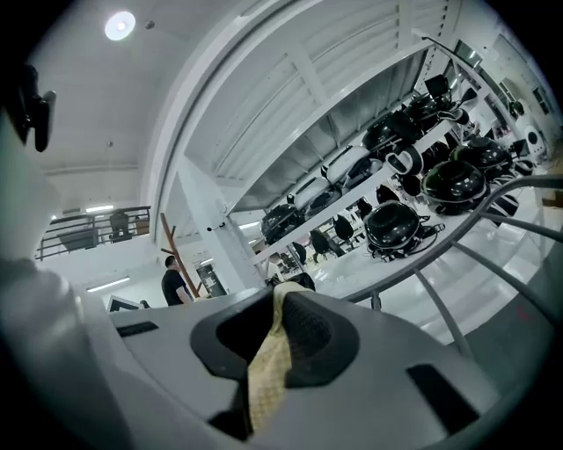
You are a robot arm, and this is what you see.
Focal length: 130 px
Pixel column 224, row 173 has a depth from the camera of 203.8cm.
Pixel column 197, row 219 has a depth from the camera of 101.3cm.
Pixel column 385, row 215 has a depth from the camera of 63.0cm.
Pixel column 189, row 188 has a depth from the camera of 103.1cm.
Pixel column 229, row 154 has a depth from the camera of 173.9cm.
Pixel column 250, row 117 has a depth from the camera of 137.7cm.
